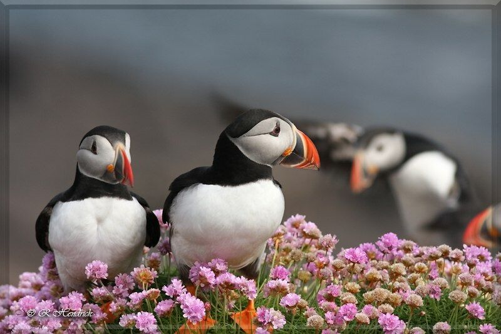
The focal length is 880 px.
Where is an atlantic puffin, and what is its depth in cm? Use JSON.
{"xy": [236, 195], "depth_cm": 77.8}
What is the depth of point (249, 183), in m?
0.782
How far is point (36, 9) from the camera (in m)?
1.005
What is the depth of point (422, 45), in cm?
107.7
